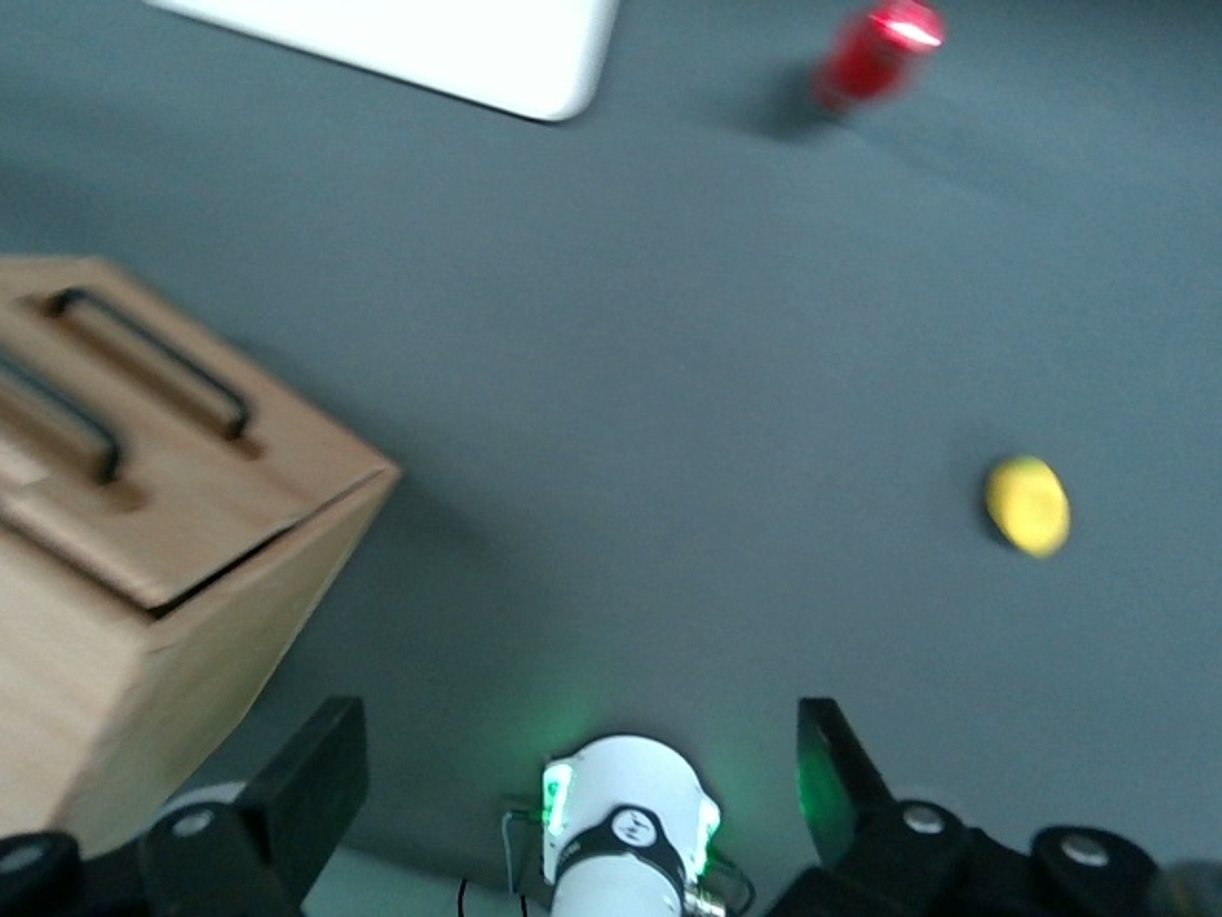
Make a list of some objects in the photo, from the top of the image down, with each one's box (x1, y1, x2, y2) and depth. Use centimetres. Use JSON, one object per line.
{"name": "red can", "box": [810, 0, 945, 113], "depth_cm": 41.3}
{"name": "white tray", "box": [147, 0, 617, 120], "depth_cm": 58.4}
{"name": "wooden box", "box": [0, 258, 397, 854], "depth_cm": 42.3}
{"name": "yellow lemon", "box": [985, 457, 1071, 558], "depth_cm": 62.1}

